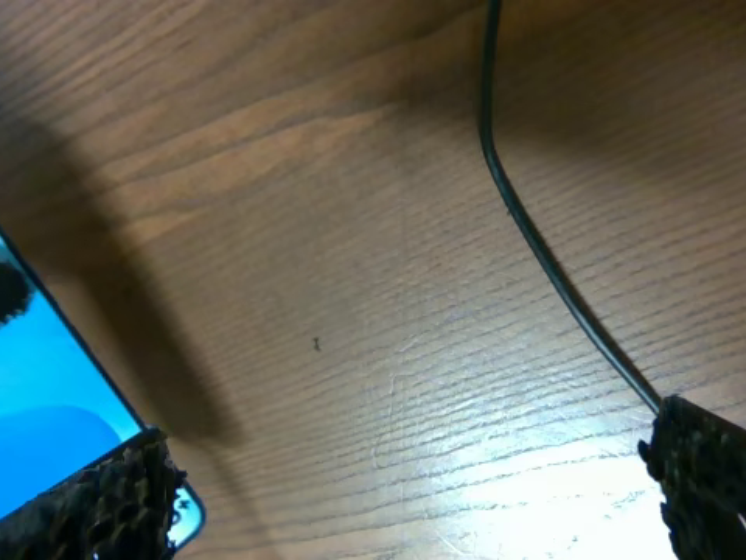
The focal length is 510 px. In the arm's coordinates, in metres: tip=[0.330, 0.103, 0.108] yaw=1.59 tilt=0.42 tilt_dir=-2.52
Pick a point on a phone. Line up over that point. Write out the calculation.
Phone: at (16, 419)
Going straight down, the gripper lands at: (464, 337)
Offset right in the image ~ -0.167 m
Offset up in the image ~ -0.030 m
Image right, in the arm's axes = (cos(yaw), sin(yaw)) = (cos(1.59), sin(1.59)) = (-0.019, 1.000)
Image up, in the arm's axes = (-sin(yaw), cos(yaw)) = (-1.000, -0.019)
Move = offset right * image right + offset up * image up = -0.167 * (-0.019, 1.000) + (-0.030) * (-1.000, -0.019) = (0.033, -0.166) m
Target = tip + move = (0.330, 0.103) + (0.033, -0.166) = (0.363, -0.063) m
Distance to move = sqrt(0.033**2 + (-0.166)**2) = 0.169 m
Lined up to begin with (within 0.02 m)? 0.169 >= 0.02, so no
